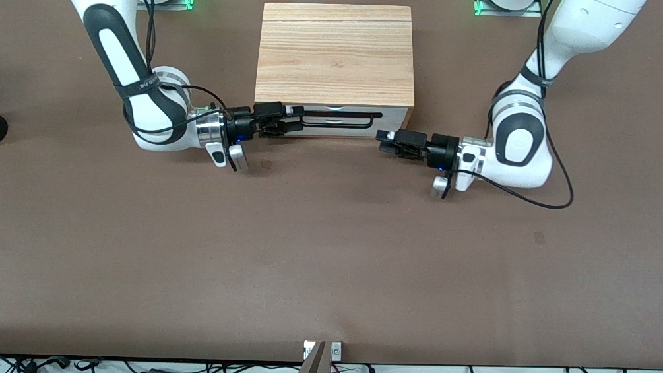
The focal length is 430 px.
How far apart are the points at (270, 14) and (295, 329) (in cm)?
72.6
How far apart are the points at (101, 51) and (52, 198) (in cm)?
59.2
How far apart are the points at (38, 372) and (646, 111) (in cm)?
163.0
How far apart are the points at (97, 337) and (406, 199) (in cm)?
78.7
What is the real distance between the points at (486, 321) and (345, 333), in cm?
32.6
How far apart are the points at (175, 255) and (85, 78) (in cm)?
56.9
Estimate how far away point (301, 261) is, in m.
1.031
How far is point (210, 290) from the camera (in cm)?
100.8
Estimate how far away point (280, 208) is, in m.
1.073
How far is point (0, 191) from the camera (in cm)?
109.1
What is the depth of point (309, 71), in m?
0.955
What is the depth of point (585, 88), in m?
1.176
